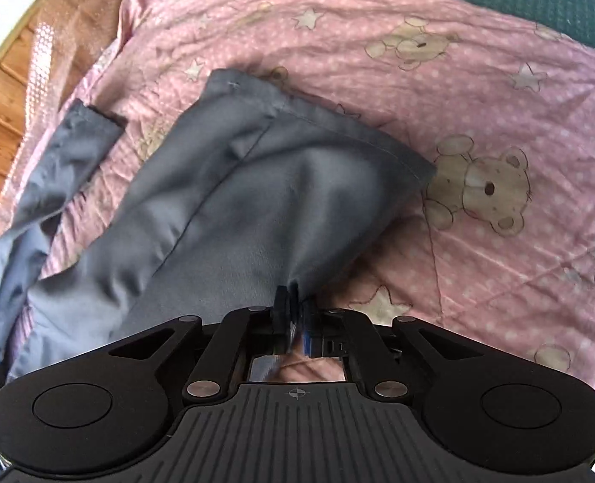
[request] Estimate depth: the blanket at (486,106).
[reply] Depth: 16 centimetres.
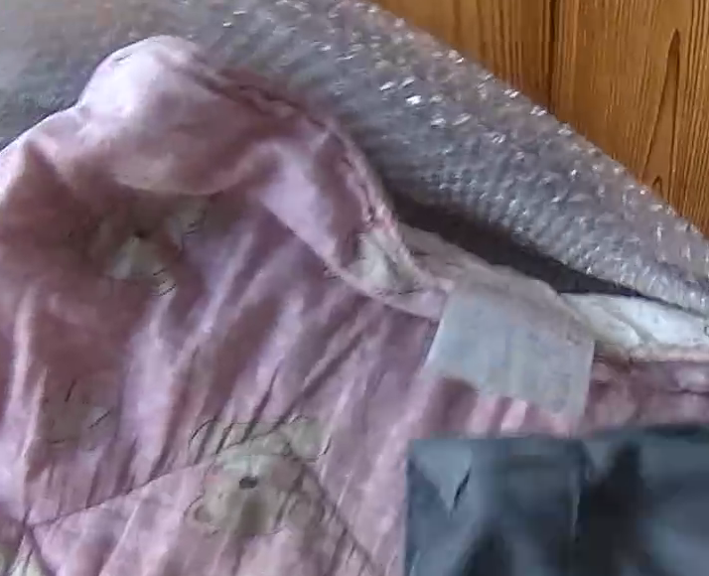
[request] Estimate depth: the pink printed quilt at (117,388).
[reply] Depth: 29 centimetres.
